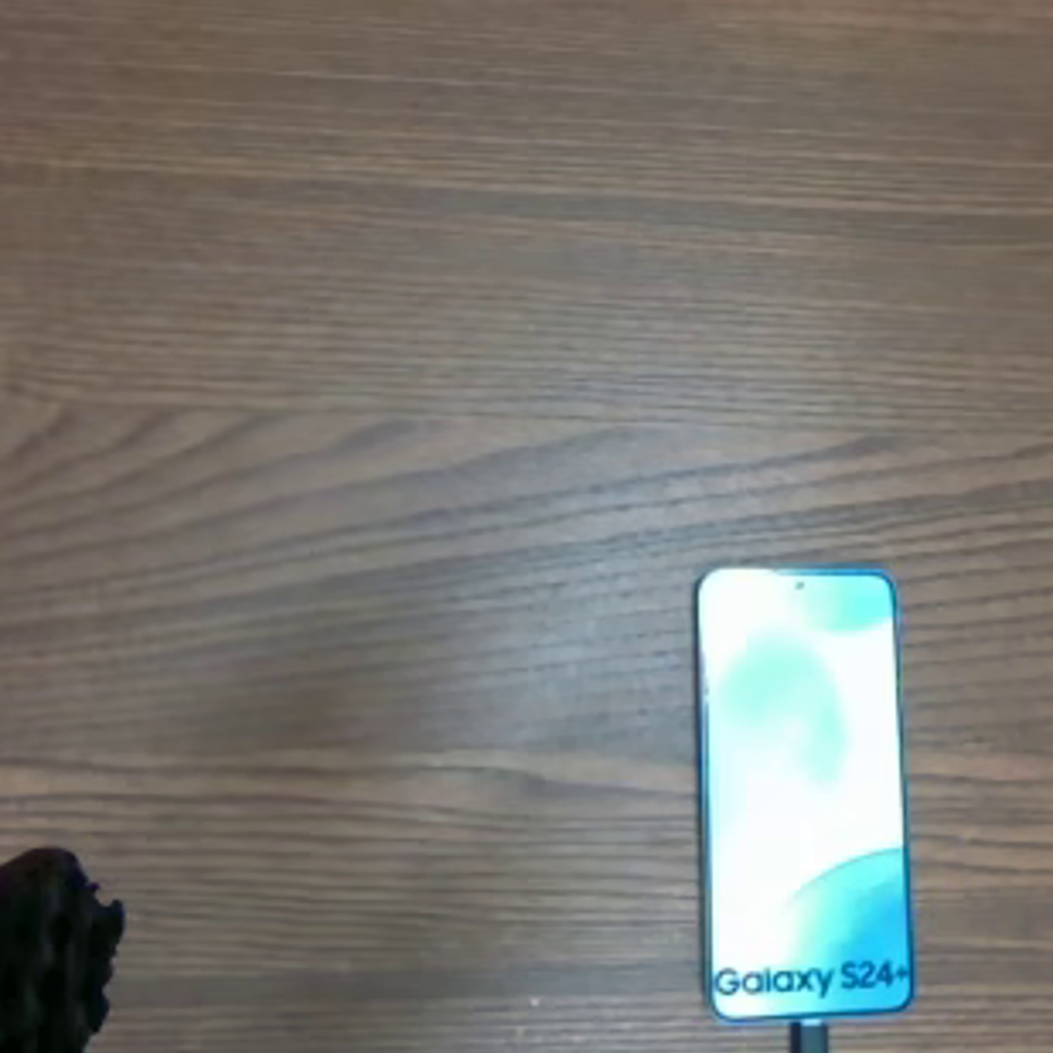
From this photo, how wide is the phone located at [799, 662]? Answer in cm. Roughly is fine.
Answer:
7
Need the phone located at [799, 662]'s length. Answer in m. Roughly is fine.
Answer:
0.16
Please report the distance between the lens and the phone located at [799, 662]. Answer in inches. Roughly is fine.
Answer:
16
